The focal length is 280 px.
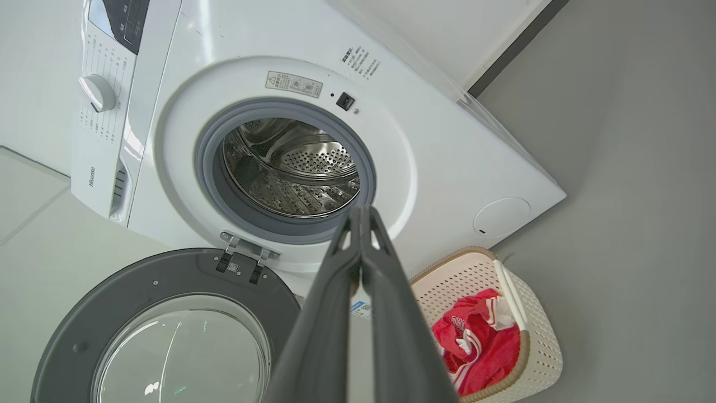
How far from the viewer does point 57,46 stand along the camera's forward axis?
2.849ft

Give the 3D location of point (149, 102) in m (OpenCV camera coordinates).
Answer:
(-0.316, -0.152, 0.420)

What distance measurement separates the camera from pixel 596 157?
545mm

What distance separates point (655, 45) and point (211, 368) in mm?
1102

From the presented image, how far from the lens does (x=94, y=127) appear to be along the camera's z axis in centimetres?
45.4

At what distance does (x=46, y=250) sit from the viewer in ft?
3.412

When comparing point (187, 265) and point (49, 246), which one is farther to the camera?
point (49, 246)

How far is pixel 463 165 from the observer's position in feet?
1.581

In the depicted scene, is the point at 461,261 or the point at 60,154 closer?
the point at 461,261

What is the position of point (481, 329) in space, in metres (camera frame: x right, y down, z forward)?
(0.223, 0.226, 0.479)

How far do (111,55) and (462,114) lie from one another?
51.8 cm

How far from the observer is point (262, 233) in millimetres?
631

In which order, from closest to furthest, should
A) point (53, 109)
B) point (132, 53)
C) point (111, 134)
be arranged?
1. point (132, 53)
2. point (111, 134)
3. point (53, 109)

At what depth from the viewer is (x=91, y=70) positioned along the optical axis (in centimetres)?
39.7

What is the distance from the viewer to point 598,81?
1.998 feet

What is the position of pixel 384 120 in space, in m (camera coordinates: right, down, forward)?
(0.047, -0.129, 0.445)

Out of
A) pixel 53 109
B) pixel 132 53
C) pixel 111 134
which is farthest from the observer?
pixel 53 109

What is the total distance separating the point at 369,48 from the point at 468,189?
0.999ft

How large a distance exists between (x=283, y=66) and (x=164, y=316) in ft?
1.604

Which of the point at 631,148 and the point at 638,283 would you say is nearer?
the point at 638,283

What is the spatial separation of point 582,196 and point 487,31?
0.615 metres

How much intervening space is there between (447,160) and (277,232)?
40.1 cm

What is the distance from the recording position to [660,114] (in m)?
0.473
